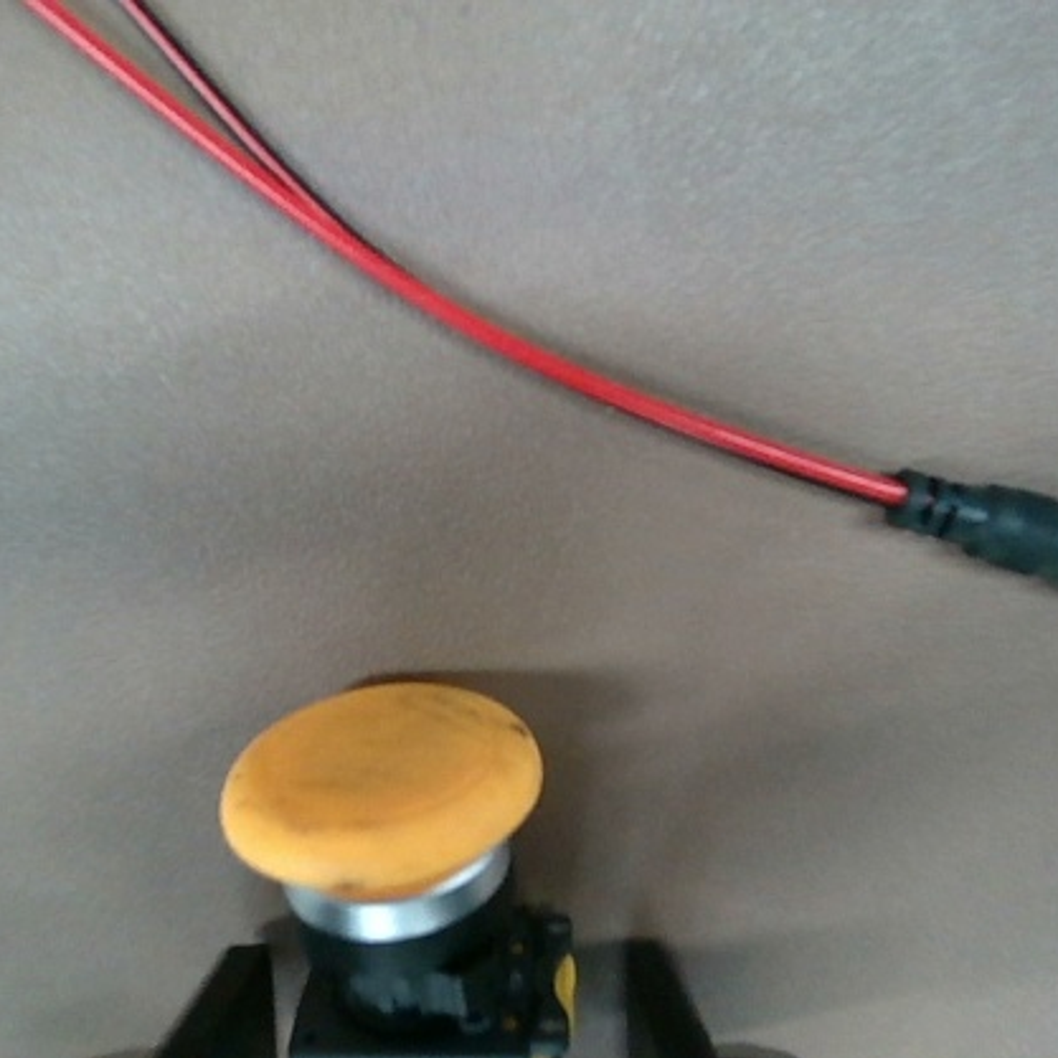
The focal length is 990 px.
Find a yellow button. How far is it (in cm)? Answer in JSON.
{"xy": [381, 787], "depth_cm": 11.3}
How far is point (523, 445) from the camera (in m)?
0.122
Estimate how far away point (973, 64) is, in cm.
10.4
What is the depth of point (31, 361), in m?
0.123
